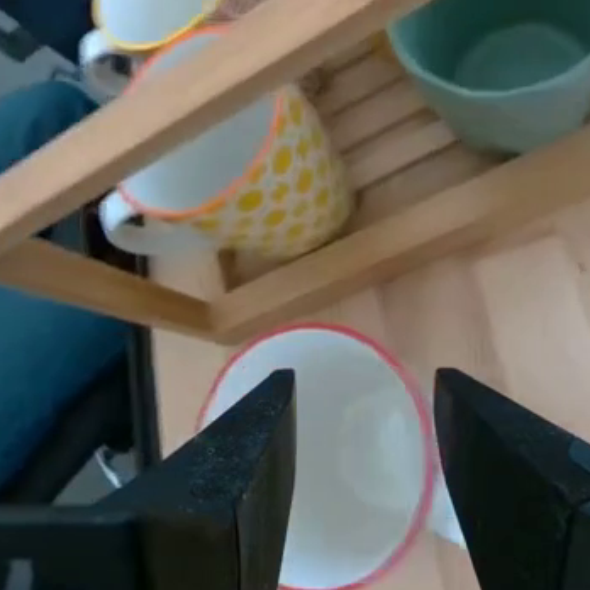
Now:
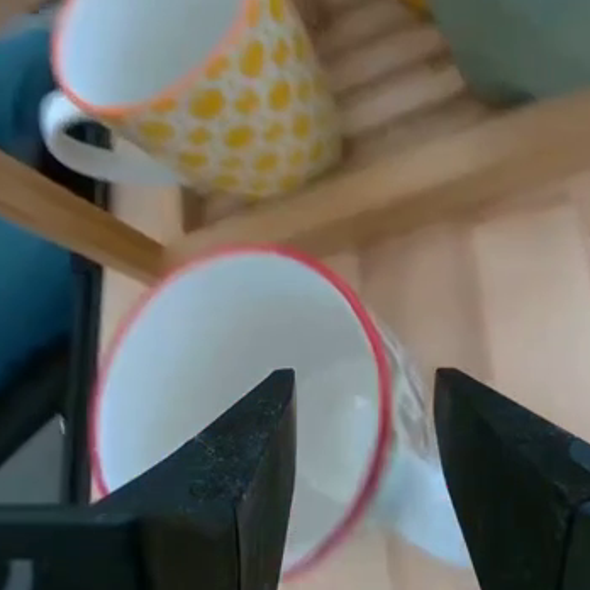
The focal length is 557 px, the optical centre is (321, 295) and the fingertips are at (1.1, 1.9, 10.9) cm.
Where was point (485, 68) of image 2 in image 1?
[475, 138]
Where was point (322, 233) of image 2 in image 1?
[347, 280]
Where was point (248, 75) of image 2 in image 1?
[280, 172]
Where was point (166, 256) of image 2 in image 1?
[212, 312]
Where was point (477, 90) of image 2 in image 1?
[468, 147]
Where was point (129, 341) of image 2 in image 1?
[219, 408]
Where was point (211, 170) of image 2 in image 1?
[250, 243]
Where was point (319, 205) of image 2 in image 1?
[342, 260]
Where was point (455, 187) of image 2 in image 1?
[457, 233]
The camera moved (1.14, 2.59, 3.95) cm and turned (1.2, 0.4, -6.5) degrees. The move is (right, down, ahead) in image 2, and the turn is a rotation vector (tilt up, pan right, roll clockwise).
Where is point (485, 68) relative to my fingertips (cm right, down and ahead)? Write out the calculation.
Same point in image 1: (475, 138)
Lens distortion: small
Corrected for the turn = (475, 138) rotated by (-1.2, -0.4, 6.5) degrees = (486, 169)
Disparity in y = 169 − 68 = 101 px
Pixels from centre = 169 − 295 = -126 px
Depth = (focal length × move down − pixels from centre × move ahead) ÷ disparity = (557 × 2.59 − (-126) × 3.95) ÷ 101 = (1442.63 − (-497.7)) ÷ 101 = 1940.33 ÷ 101 = 19.2 cm
Right of the camera = (x − centre x) × depth ÷ focal length = (485 − 321) × 19.2 ÷ 557 = 5.7 cm
Down from the camera = (y − centre y) × depth ÷ focal length = (68 − 295) × 19.2 ÷ 557 = -7.8 cm
Offset = (right, down, depth) − fingertips = (5.7, -7.8, 19.2) − (1.1, 1.9, 10.9) = (4.6, -9.7, 8.3) cm
If I closed now, would that point be between the fingertips? no
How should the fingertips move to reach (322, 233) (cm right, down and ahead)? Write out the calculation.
Same point in image 1: (347, 280)
Lens distortion: small
Corrected for the turn = (347, 280) rotated by (-1.2, -0.4, 6.5) degrees = (344, 294)
Disparity in y = 294 − 233 = 61 px
Pixels from centre = 294 − 295 = -1 px
Depth = (focal length × move down − pixels from centre × move ahead) ÷ disparity = (557 × 2.59 − (-1) × 3.95) ÷ 61 = (1442.63 − (-3.95)) ÷ 61 = 1446.58 ÷ 61 = 23.7 cm
Right of the camera = (x − centre x) × depth ÷ focal length = (322 − 321) × 23.7 ÷ 557 = 0.0 cm
Down from the camera = (y − centre y) × depth ÷ focal length = (233 − 295) × 23.7 ÷ 557 = -2.6 cm
Offset = (right, down, depth) − fingertips = (0.0, -2.6, 23.7) − (1.1, 1.9, 10.9) = (-1.1, -4.5, 12.8) cm
If I closed now, would that point be between the fingertips? no
